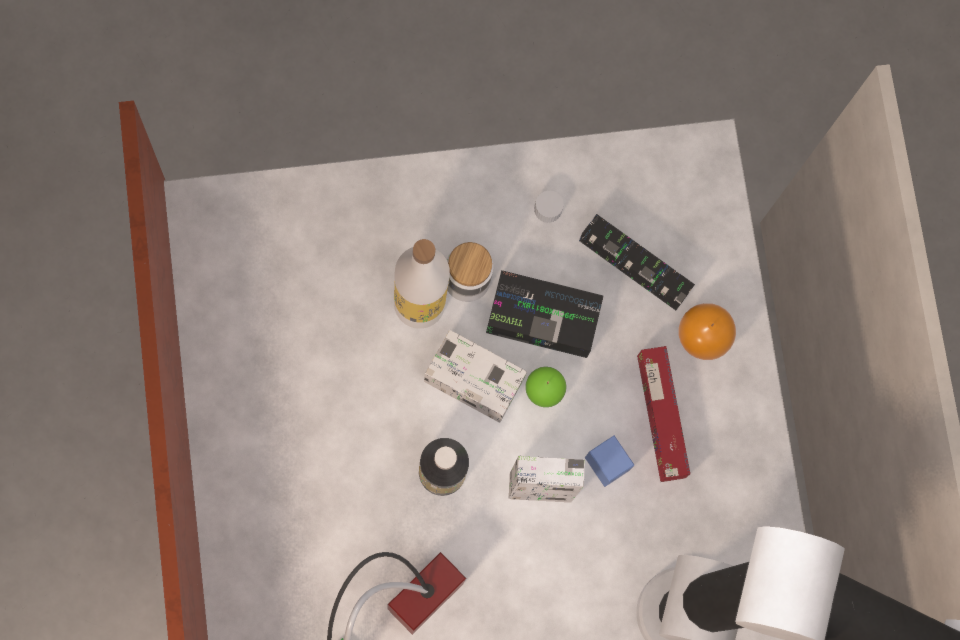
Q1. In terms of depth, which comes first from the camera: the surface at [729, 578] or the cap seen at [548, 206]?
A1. the surface at [729, 578]

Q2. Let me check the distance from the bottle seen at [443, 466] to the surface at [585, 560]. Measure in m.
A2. 0.28 m

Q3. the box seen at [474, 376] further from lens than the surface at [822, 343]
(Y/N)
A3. N

